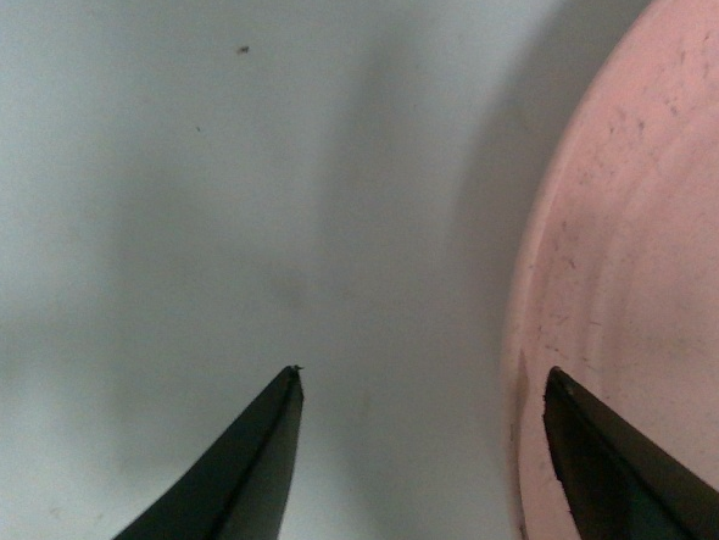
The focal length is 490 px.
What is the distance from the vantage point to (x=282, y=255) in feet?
0.367

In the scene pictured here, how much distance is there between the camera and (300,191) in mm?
112

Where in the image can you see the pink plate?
(662, 273)

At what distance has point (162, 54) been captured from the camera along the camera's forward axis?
111mm

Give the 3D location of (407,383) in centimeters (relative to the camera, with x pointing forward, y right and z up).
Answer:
(11.3, 1.1, -2.6)

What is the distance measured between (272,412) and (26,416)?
2.52 inches

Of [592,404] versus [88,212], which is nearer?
[592,404]

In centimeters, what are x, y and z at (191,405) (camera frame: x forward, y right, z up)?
(11.0, -3.8, -3.1)

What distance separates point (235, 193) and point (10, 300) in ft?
0.180

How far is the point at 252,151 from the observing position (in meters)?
0.112

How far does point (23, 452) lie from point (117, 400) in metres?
0.023

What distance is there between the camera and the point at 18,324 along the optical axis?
108 mm

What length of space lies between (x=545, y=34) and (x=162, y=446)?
5.19 inches

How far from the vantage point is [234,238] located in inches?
4.37

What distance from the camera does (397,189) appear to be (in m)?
0.114

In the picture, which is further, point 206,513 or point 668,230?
point 668,230

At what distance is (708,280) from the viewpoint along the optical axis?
0.118 m

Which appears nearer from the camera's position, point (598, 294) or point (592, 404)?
point (592, 404)
